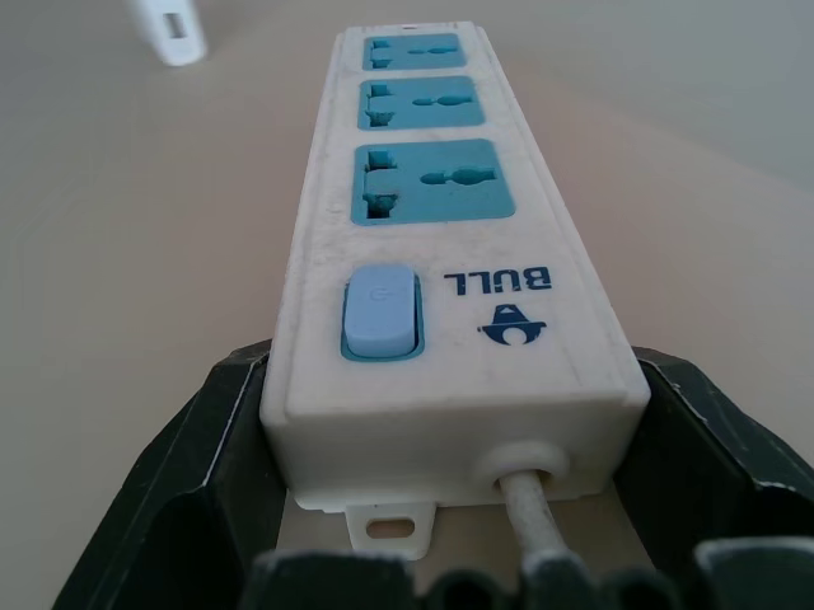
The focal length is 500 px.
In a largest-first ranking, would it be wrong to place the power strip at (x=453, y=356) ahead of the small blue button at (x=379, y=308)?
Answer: no
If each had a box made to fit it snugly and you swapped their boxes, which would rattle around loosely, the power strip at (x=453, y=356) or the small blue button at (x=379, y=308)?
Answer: the small blue button
